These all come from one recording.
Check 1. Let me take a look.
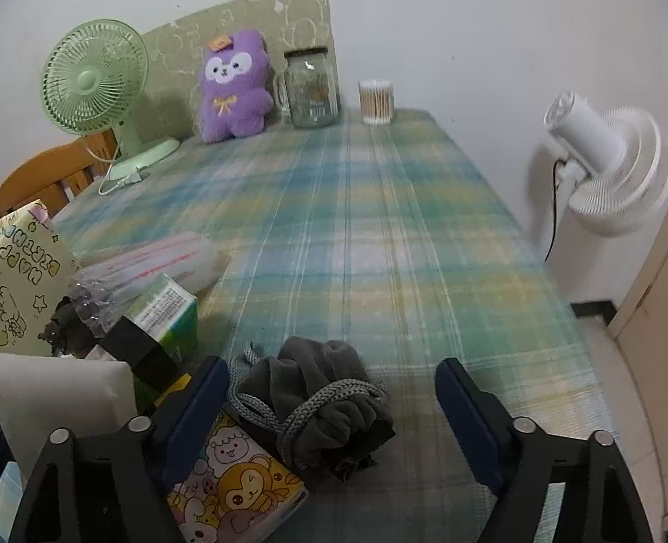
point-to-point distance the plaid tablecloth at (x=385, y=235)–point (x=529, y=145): 58.3cm
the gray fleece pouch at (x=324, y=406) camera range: 9.4cm
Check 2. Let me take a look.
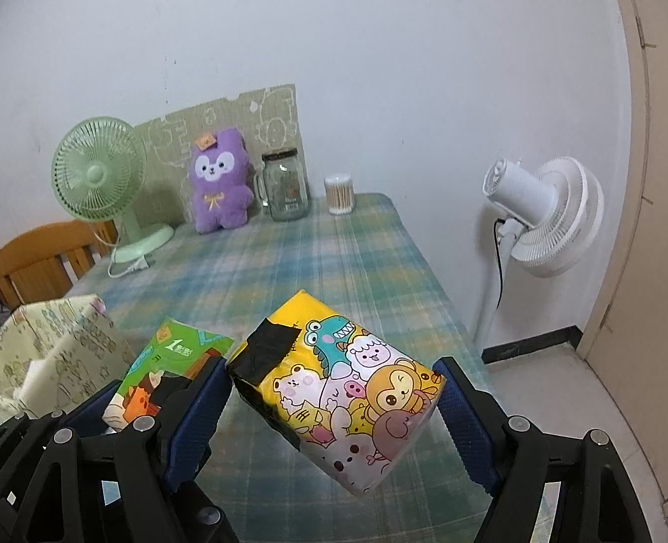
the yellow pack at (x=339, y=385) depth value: 9.8cm
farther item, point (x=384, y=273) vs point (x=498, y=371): point (x=498, y=371)
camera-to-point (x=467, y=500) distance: 14.8cm
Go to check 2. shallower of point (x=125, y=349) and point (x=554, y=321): point (x=125, y=349)
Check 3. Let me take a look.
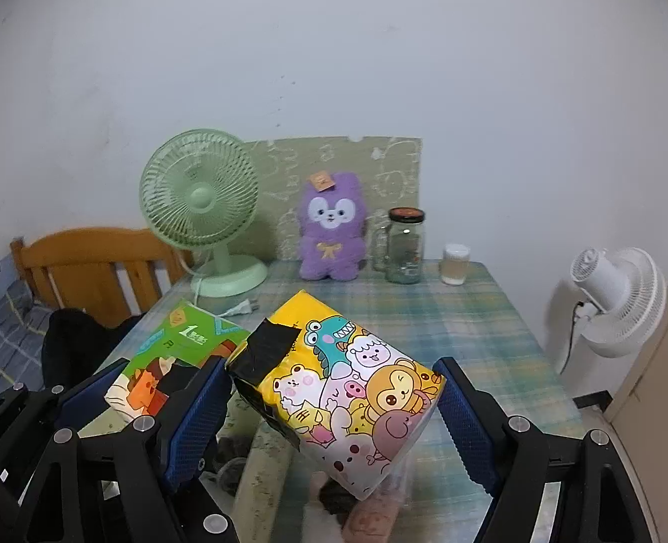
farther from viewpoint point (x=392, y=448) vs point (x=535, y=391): point (x=535, y=391)
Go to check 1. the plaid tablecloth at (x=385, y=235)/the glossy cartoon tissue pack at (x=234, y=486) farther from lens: the plaid tablecloth
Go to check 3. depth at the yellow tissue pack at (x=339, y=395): 9.5cm
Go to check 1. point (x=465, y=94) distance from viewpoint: 50.5cm
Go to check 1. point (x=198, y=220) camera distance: 27.3cm
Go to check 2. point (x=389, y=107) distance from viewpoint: 61.4cm
